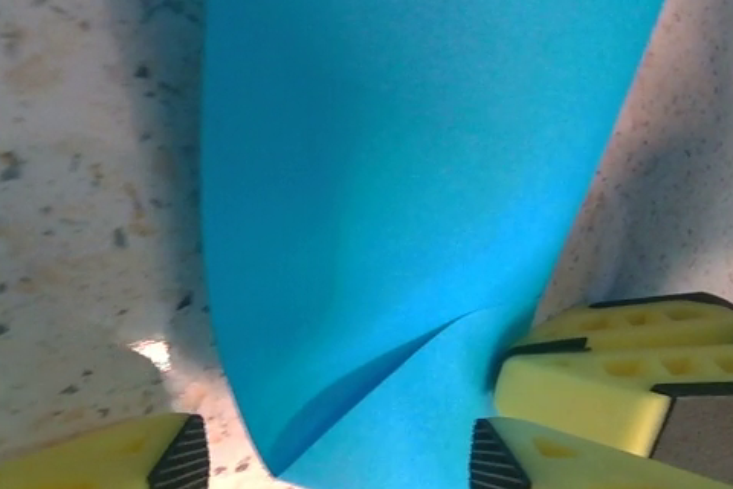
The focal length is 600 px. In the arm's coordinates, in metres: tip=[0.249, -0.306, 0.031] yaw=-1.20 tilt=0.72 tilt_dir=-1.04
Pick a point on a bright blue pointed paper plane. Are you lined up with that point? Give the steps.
Bright blue pointed paper plane: pixel (431, 26)
Spot straight below the gripper: (270, 387)
Offset right in the picture ~ 0.035 m
Offset up in the picture ~ 0.060 m
Picture right, in the arm's axes = (cos(yaw), sin(yaw)) = (cos(-1.20), sin(-1.20)) = (0.362, -0.932)
Picture up, in the arm's axes = (-sin(yaw), cos(yaw)) = (0.932, 0.362)
Move = offset right * picture right + offset up * picture up = 0.035 * (0.362, -0.932) + 0.060 * (0.932, 0.362) = (0.069, -0.011) m
Goal = tip + move = (0.249, -0.306) + (0.069, -0.011) = (0.318, -0.317) m
Distance to move = sqrt(0.069**2 + (-0.011)**2) = 0.070 m
Lined up (within 0.02 m)? 0.070 >= 0.02, so no
